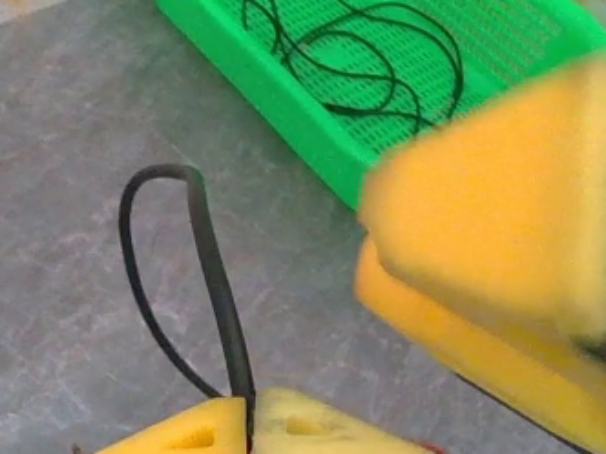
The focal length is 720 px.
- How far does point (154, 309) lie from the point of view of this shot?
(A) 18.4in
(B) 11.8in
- (A) 18.4in
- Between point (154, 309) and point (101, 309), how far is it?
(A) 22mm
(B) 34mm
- (B) 34mm
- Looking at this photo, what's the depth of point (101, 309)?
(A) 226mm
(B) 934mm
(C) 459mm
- (C) 459mm
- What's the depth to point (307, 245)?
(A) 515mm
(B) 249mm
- (A) 515mm
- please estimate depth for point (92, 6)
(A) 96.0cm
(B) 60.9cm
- (B) 60.9cm
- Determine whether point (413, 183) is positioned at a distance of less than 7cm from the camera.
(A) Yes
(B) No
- (B) No
